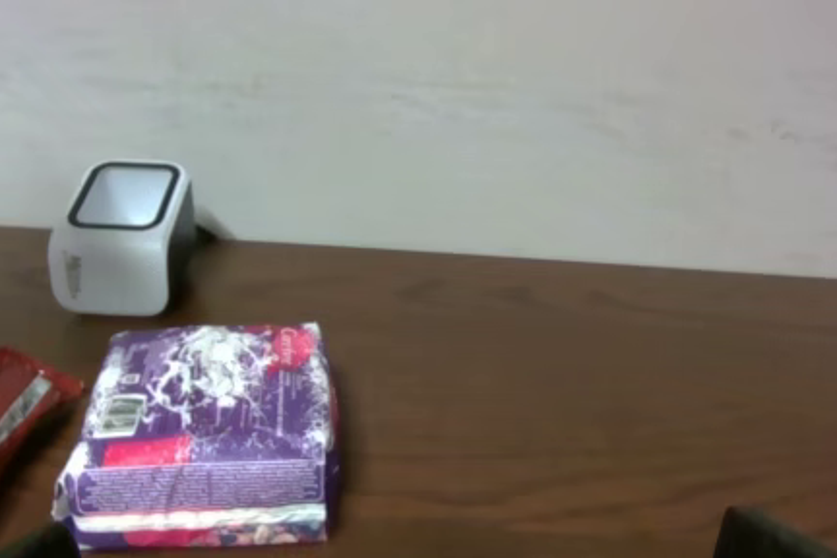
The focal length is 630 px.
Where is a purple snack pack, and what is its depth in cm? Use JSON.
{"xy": [204, 464], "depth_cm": 27.0}
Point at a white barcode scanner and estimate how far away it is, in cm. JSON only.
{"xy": [123, 241], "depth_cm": 45.2}
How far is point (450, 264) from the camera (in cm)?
58.8
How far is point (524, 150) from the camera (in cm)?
55.6
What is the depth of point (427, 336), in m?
0.474
